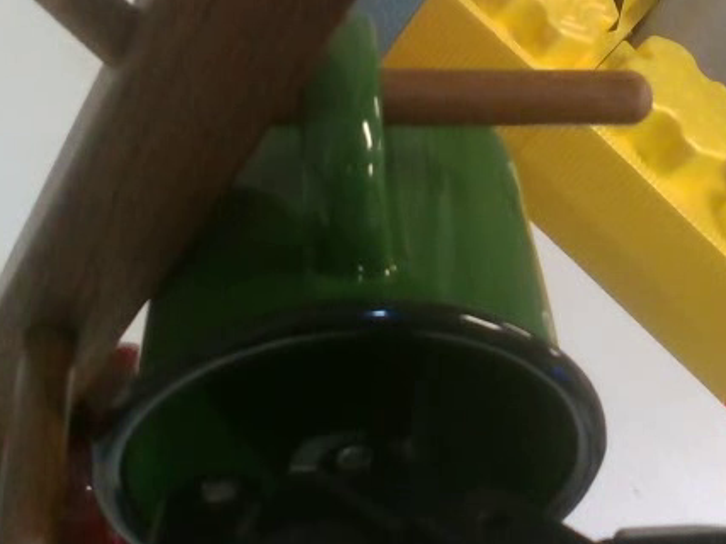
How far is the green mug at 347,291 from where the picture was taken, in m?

0.160m

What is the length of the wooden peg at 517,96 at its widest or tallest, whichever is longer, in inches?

1.7in

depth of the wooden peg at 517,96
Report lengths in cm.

16.7cm

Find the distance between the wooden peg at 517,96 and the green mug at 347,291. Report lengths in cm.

4.2cm

